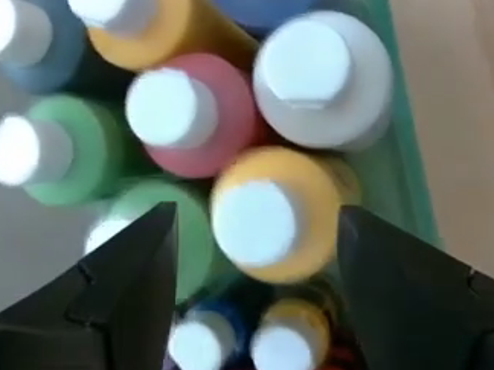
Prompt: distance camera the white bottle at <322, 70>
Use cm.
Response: 14.9

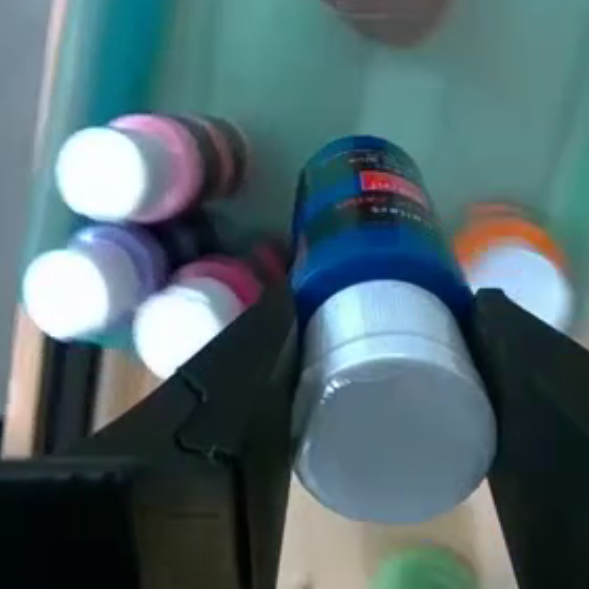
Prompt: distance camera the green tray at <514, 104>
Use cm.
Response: 26.0

